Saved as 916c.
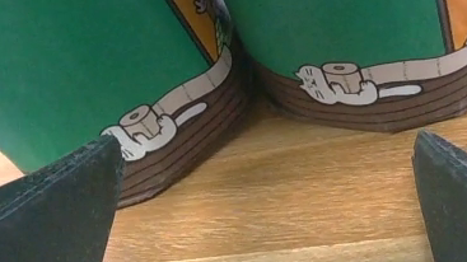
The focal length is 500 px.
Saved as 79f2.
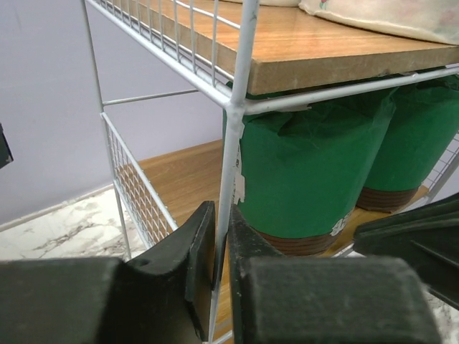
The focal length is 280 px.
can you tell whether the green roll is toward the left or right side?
right
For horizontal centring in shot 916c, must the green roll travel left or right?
right
